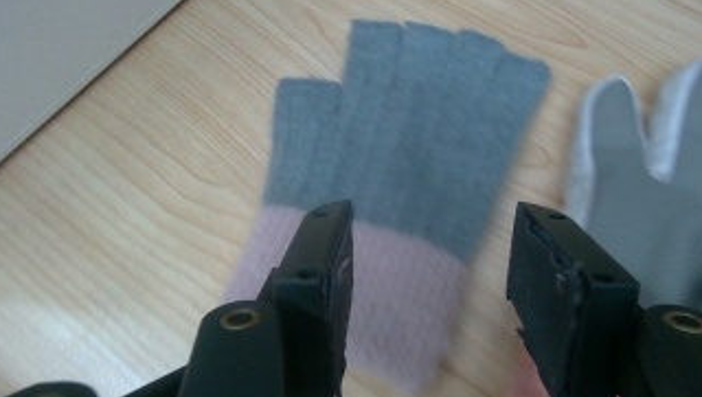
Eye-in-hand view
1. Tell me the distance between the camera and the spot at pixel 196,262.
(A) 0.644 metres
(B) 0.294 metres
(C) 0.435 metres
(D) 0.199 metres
(D) 0.199 metres
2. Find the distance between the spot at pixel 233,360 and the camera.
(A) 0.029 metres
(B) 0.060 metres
(B) 0.060 metres
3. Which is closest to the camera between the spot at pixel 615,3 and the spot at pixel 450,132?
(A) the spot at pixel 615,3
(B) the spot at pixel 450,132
(B) the spot at pixel 450,132
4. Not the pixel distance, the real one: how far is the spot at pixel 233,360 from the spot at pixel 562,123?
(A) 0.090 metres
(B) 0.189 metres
(B) 0.189 metres
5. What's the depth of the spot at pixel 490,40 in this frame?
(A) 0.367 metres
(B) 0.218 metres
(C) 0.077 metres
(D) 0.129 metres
(B) 0.218 metres
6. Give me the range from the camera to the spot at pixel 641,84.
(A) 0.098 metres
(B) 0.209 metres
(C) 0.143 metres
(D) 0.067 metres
(B) 0.209 metres
